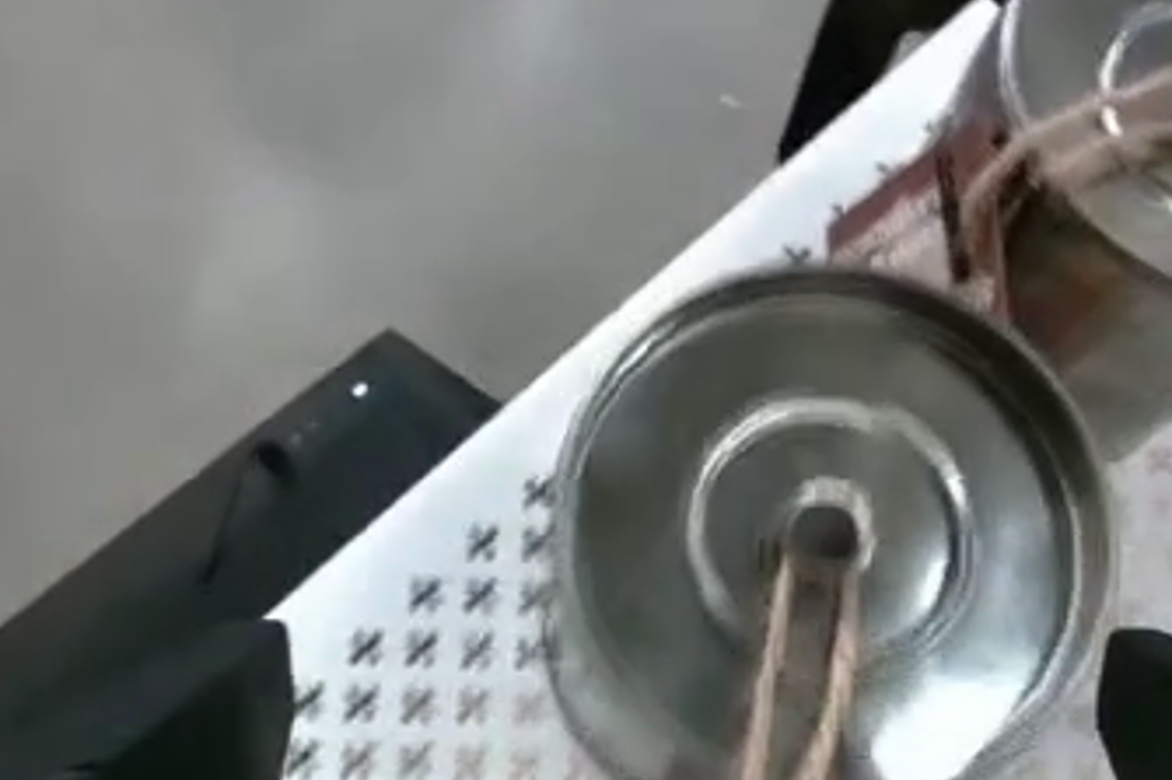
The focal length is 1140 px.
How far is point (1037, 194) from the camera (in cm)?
16.6
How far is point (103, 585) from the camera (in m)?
0.783
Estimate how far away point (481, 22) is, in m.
1.409
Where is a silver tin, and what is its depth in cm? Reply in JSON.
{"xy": [813, 390], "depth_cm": 15.1}
